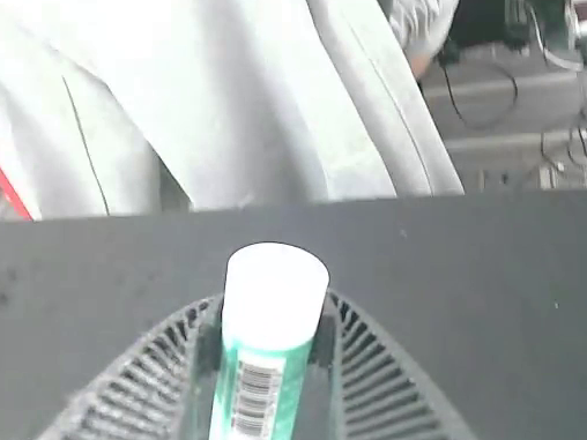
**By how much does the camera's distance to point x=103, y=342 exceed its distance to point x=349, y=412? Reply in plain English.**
Around 0.380 m deeper.

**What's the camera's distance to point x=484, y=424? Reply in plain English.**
Looks like 0.331 m.

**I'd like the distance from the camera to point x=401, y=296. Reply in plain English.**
I'd say 0.394 m.

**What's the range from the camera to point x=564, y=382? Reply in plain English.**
Point x=564, y=382 sits about 0.327 m away.

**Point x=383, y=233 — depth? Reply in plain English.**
It's 0.428 m away.

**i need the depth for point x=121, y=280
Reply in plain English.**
It's roughly 0.503 m from the lens.

